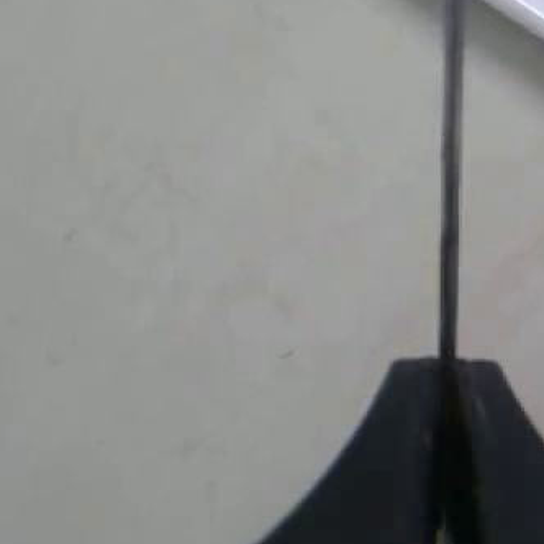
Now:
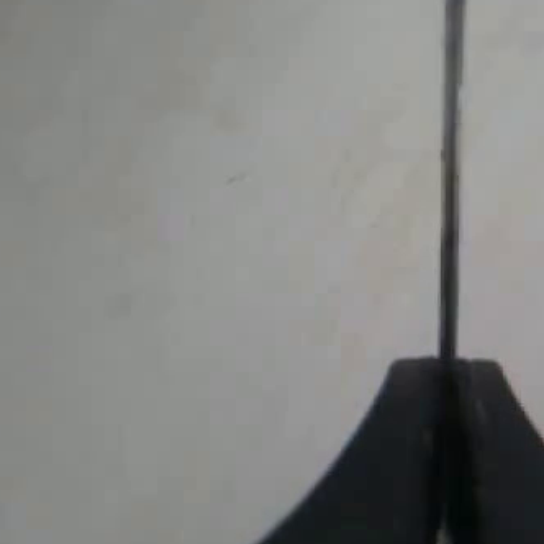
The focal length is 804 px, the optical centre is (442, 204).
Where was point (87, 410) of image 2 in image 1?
[146, 526]
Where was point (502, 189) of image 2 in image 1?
[527, 384]
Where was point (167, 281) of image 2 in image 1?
[226, 426]
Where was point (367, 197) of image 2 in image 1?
hidden
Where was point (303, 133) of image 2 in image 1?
[356, 315]
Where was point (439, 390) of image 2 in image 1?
on the gripper
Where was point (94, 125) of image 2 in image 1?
[186, 290]
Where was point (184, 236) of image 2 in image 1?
[244, 390]
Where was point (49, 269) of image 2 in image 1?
[134, 403]
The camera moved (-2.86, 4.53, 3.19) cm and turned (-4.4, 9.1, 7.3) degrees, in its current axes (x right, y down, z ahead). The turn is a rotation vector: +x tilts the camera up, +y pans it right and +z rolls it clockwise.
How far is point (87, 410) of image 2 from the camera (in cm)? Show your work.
Match in image 1: (146, 526)
Lens distortion: small
Without the rotation = (146, 526) rotated by (4.4, -9.1, -7.3) degrees = (46, 520)
Shift in y = 520 - 410 = 110 px
Pixels from centre = 520 - 204 = 316 px
Depth = (focal length * move down - pixels from centre * move ahead) / shift = (804 * 4.53 - 316 * 3.19) / 110 = (3642.12 - 1008.04) / 110 = 2634.08 / 110 = 23.9 cm
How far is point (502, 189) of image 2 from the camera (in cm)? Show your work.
Match in image 1: (527, 384)
Lens distortion: small
Without the rotation = (527, 384) rotated by (4.4, -9.1, -7.3) degrees = (417, 315)
Shift in y = 315 - 189 = 126 px
Pixels from centre = 315 - 204 = 111 px
Depth = (focal length * move down - pixels from centre * move ahead) / shift = (804 * 4.53 - 111 * 3.19) / 126 = (3642.12 - 354.09) / 126 = 3288.03 / 126 = 26.1 cm
